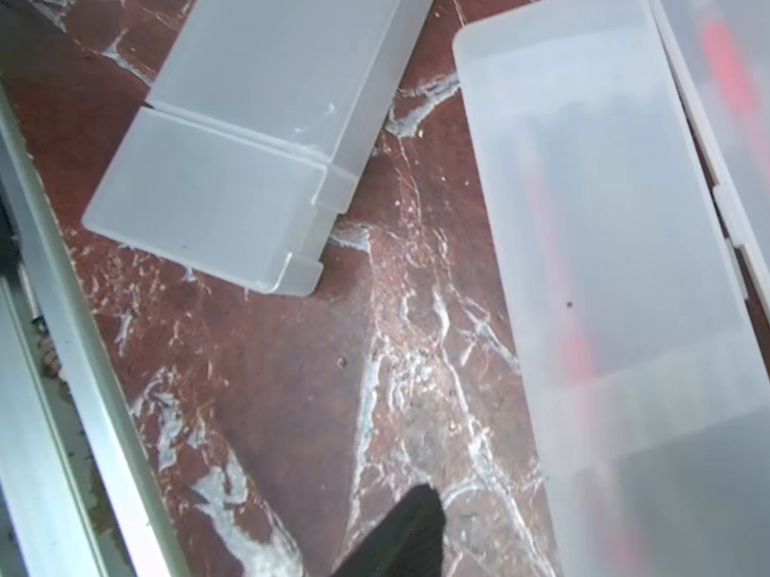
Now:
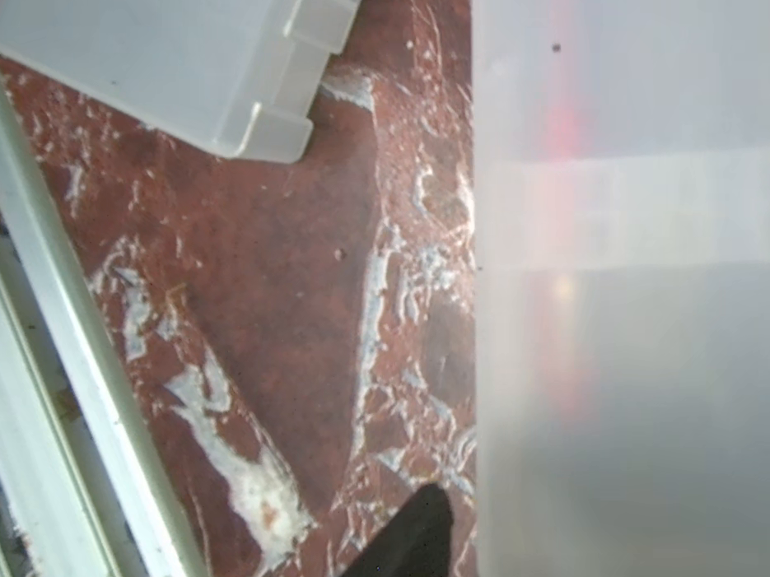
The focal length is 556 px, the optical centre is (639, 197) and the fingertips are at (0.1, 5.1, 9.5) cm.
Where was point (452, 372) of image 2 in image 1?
[430, 445]
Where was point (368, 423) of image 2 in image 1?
[363, 496]
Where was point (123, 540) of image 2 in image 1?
out of view
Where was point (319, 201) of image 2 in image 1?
[327, 323]
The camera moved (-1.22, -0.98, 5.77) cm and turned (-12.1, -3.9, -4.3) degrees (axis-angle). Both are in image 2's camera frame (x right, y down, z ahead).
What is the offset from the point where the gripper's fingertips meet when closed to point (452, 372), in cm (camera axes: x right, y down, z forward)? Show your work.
In image 1: (430, 445)
Lens distortion: small, but non-square pixels can throw off triangulation
Depth by eye ≈ 13.7 cm
Right of the camera ≈ -4.6 cm
Down from the camera ≈ 4.0 cm
Offset = (right, down, depth) − fingertips = (-4.6, 4.0, 13.7) − (0.1, 5.1, 9.5) = (-4.7, -1.1, 4.2) cm
Between the fingers? no
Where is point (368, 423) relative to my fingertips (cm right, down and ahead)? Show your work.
In image 1: (363, 496)
Lens distortion: small, but non-square pixels can throw off triangulation
Depth by eye ≈ 13.9 cm
Right of the camera ≈ -6.8 cm
Down from the camera ≈ 5.3 cm
Offset = (right, down, depth) − fingertips = (-6.8, 5.3, 13.9) − (0.1, 5.1, 9.5) = (-6.9, 0.2, 4.4) cm
Between the fingers? no
